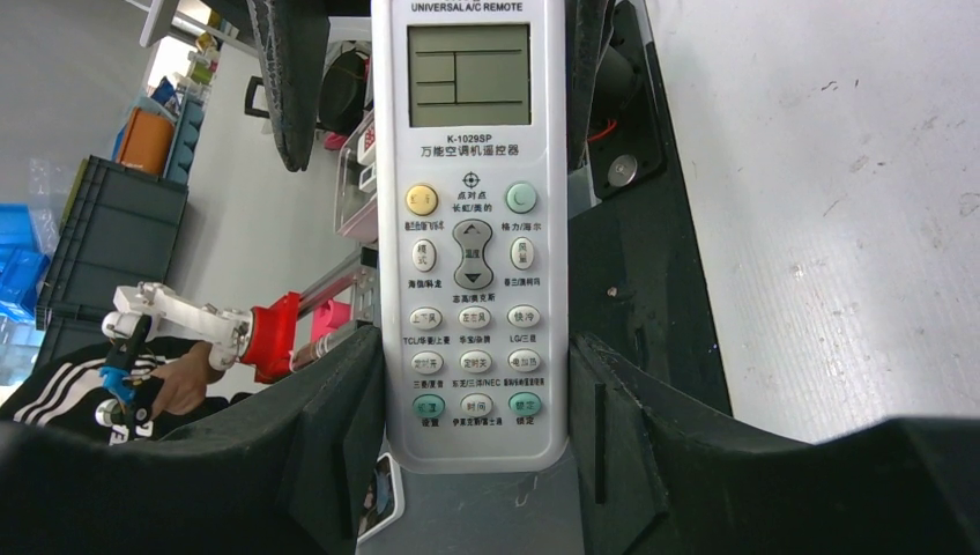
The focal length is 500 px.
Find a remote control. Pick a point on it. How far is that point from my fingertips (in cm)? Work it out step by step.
Where the fingertips would meet: at (476, 338), depth ≈ 14.9 cm
Remote control: at (467, 63), depth ≈ 12.5 cm
Forward = object depth - fingertip depth = 12.5 - 14.9 = -2.4 cm
Right of the fingertips ≈ -0.2 cm
Down from the fingertips ≈ -7.2 cm
Distance = sqrt(forward^2 + right^2 + down^2) = sqrt((-2.4)^2 + (-0.2)^2 + (-7.2)^2) = 7.6 cm
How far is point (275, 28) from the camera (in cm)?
12.8
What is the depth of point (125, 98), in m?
2.403
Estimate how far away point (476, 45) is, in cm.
12.4
